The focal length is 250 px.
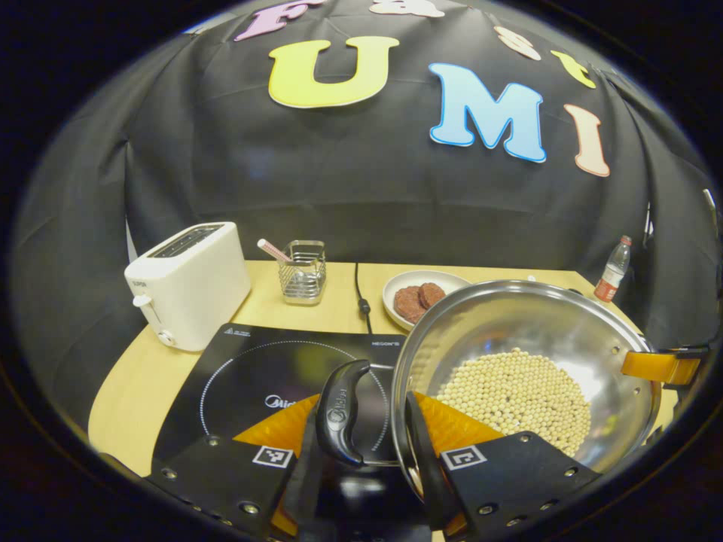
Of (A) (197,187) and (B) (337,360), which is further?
(A) (197,187)

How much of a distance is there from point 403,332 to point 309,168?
47.9cm

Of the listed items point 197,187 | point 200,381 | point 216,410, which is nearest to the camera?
point 216,410

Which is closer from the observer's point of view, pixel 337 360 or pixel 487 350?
pixel 487 350

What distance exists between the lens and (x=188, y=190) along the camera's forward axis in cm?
52.5

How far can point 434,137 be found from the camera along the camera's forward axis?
499mm

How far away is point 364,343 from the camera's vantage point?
0.301m

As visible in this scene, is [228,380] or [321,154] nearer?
[228,380]

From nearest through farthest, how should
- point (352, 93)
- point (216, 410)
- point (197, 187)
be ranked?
point (216, 410)
point (352, 93)
point (197, 187)

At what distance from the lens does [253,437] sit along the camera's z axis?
0.074 meters

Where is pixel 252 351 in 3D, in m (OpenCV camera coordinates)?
(-0.143, 0.119, 0.276)

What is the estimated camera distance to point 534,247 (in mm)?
621

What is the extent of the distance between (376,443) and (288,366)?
145mm

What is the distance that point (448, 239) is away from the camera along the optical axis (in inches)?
24.97

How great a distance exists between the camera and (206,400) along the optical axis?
0.634 ft

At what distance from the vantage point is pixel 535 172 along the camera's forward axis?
1.661 feet

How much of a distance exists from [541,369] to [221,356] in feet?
1.306

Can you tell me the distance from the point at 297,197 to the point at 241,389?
51.3cm

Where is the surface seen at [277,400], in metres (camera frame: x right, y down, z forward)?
(-0.092, 0.157, 0.212)

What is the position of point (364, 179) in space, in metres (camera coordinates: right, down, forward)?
(0.005, -0.258, 0.558)

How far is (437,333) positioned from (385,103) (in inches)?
23.21

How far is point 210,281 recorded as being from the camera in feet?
1.115

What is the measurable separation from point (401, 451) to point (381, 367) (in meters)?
0.182
